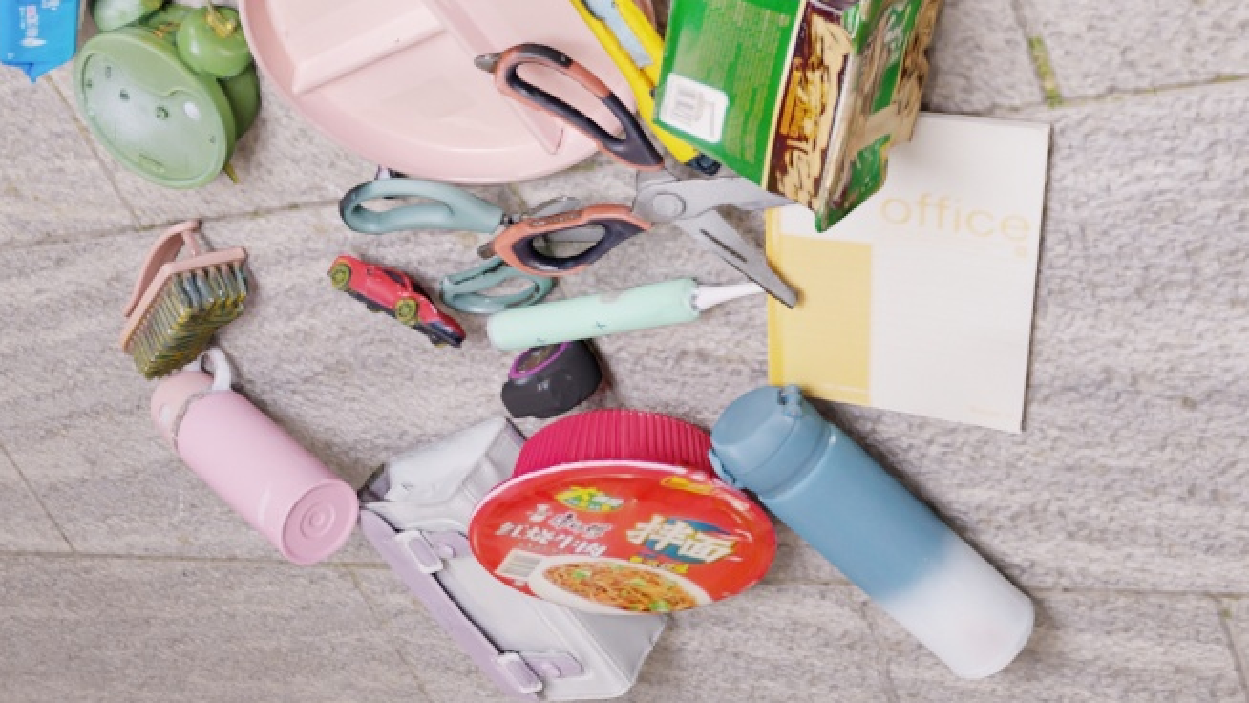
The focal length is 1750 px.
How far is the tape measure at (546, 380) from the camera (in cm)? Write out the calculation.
Edges: (505, 380), (605, 379)
True size across the line of sight ≈ 6.3 cm
Size in pixels = √((605 - 505)² + (380 - 379)²) = 100 px
Depth = focal length × true size / size in pixels = 1750 × 6.3 / 100 = 110.2 cm
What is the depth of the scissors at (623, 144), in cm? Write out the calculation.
Edges: (479, 68), (777, 271)
True size across the line of sight ≈ 19.7 cm
Size in pixels = √((777 - 479)² + (271 - 68)²) = 361 px
Depth = focal length × true size / size in pixels = 1750 × 19.7 / 361 = 95.5 cm
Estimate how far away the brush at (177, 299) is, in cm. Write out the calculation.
Edges: (229, 247), (149, 378)
True size across the line of sight ≈ 11.0 cm
Size in pixels = √((229 - 149)² + (378 - 247)²) = 153 px
Depth = focal length × true size / size in pixels = 1750 × 11.0 / 153 = 125.8 cm
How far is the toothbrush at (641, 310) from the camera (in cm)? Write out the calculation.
Edges: (486, 332), (761, 287)
True size across the line of sight ≈ 16.7 cm
Size in pixels = √((761 - 486)² + (332 - 287)²) = 279 px
Depth = focal length × true size / size in pixels = 1750 × 16.7 / 279 = 104.7 cm
